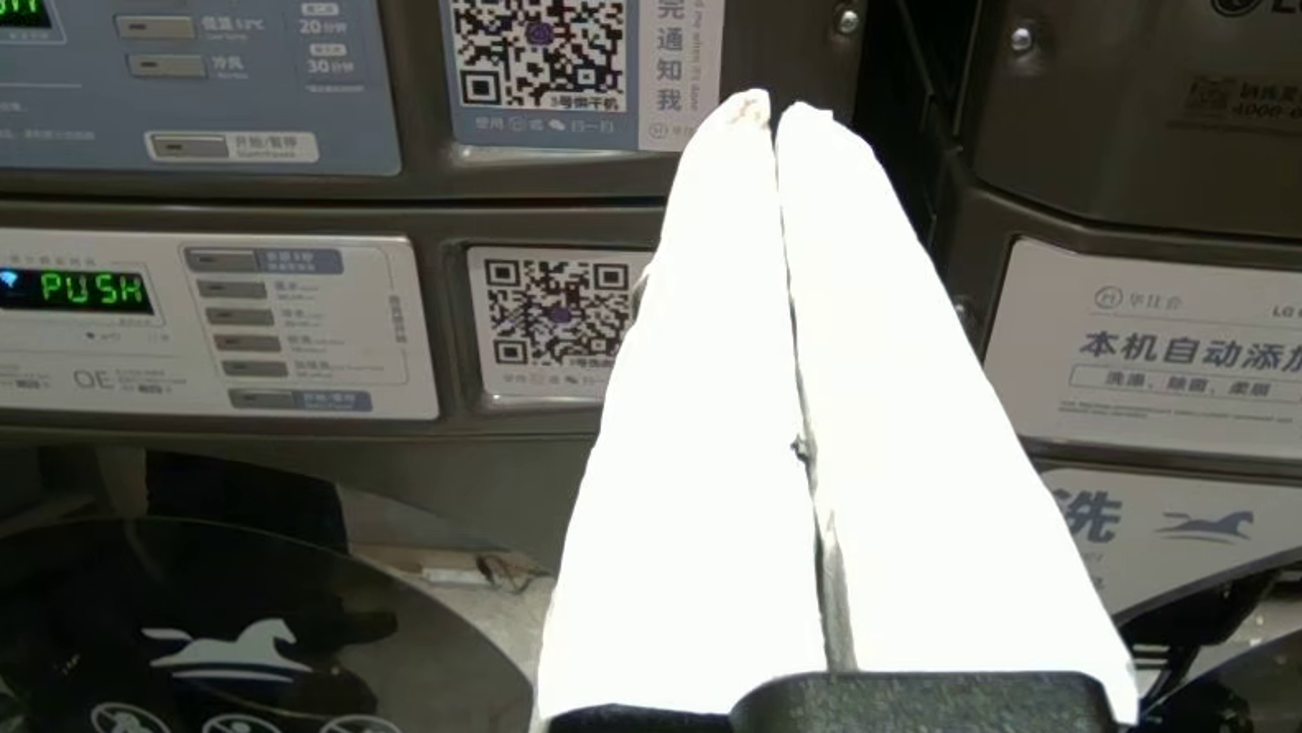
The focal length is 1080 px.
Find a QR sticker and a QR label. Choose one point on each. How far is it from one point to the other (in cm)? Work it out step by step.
QR sticker: pixel (537, 5), depth: about 38.0 cm
QR label: pixel (552, 294), depth: about 46.0 cm
Offset in the image plane: about 10.7 cm
Depth offset = 46.0 - 38.0 = 8.0 cm
Distance = sqrt(offset in the image plane^2 + depth offset^2) = sqrt(10.7^2 + 8.0^2) = 13.4 cm
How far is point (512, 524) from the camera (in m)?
0.556
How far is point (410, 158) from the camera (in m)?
0.414
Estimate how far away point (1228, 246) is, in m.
0.421
